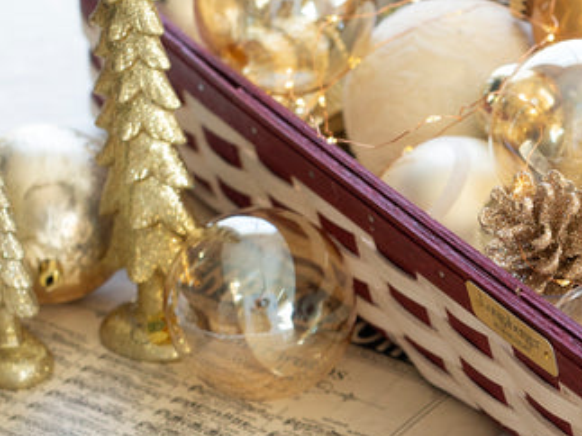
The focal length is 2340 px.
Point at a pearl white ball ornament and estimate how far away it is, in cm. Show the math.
Position in the image: (427, 74)
Edges: (350, 145), (503, 6)
Span in the image = sqrt((503 - 350)^2 + (145 - 6)^2) = 207 px
Physical span: about 8.8 cm
Distance from the camera = focal length * physical span / span in the image = 2340 * 8.8 / 207 = 99.5 cm
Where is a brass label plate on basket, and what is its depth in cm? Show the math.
Position in the image: (512, 330)
Edges: (467, 289), (557, 370)
Span in the image = sqrt((557 - 467)^2 + (370 - 289)^2) = 121 px
Physical span: about 4.3 cm
Distance from the camera = focal length * physical span / span in the image = 2340 * 4.3 / 121 = 83.2 cm
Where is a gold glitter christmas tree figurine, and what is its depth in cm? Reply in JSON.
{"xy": [137, 128], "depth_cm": 92.4}
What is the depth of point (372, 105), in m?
1.000
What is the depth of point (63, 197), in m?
0.972
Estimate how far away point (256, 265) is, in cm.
90.8
